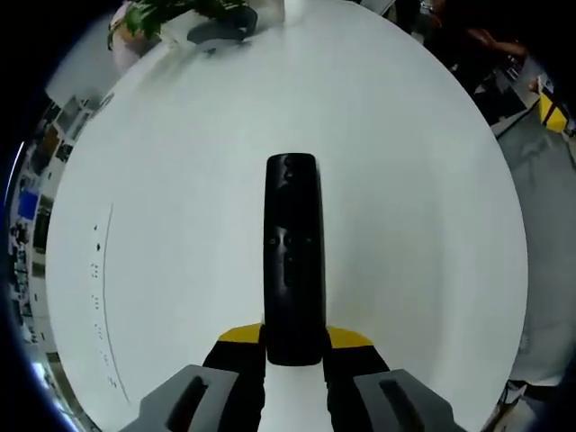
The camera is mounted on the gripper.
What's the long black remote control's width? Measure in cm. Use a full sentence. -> A gripper closing on the long black remote control needs an opening of about 3.8 centimeters.
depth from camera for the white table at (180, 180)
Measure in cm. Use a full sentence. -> From the lens, the white table is about 16.0 centimeters away.
